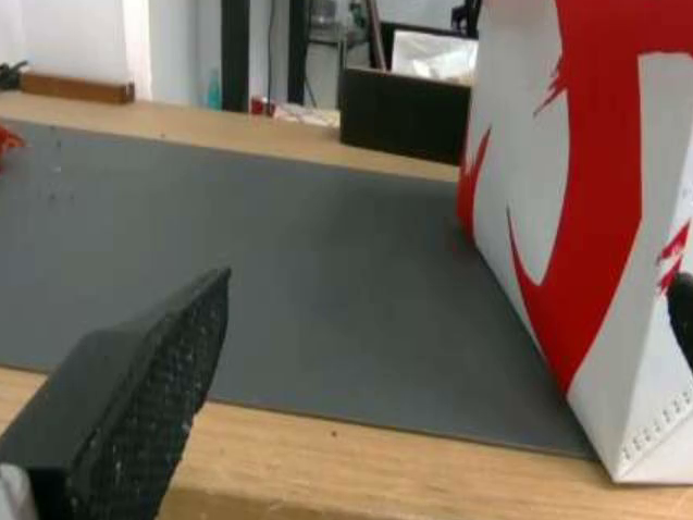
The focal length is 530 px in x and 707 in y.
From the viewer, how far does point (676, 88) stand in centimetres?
17.9

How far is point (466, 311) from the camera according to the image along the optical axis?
0.34 m

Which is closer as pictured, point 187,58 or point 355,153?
point 355,153

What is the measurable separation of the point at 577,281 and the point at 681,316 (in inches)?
5.34

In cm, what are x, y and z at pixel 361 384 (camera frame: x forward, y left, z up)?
(27.0, -0.8, -4.8)

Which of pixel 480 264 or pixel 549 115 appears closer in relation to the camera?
pixel 549 115

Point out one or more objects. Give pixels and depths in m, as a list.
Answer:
- takeout bag (640, 139): 0.197 m

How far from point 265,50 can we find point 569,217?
1.04 m

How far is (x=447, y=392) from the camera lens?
10.54 inches

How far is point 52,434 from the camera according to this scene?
7.5 cm

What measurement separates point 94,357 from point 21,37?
952 millimetres

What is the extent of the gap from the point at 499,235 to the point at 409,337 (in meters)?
0.08

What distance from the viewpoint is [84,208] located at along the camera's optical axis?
0.44 m

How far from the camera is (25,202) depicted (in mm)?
445

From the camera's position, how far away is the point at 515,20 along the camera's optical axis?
30.4cm

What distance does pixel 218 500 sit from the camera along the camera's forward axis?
0.21 m

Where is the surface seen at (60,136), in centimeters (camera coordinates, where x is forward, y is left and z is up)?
(61.8, 31.5, 10.2)

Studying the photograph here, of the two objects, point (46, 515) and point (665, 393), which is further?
point (665, 393)
